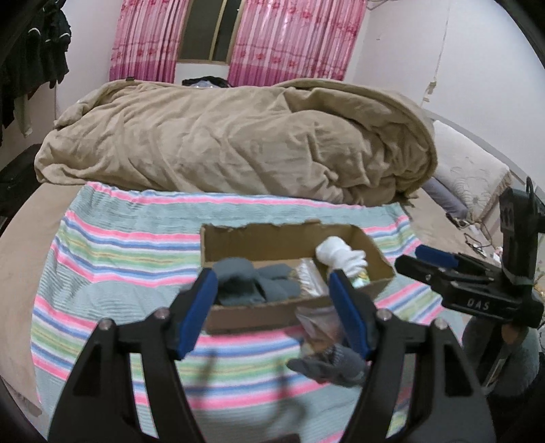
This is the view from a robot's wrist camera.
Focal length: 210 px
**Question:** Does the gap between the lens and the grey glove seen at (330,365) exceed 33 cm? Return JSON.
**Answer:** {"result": false}

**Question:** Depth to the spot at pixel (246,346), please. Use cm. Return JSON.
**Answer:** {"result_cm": 21.3}

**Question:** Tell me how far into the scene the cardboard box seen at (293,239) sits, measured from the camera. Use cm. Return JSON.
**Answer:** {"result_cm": 31.8}

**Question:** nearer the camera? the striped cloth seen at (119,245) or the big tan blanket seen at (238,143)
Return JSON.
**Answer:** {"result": "striped cloth"}

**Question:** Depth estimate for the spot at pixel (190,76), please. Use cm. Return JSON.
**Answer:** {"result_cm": 202.7}

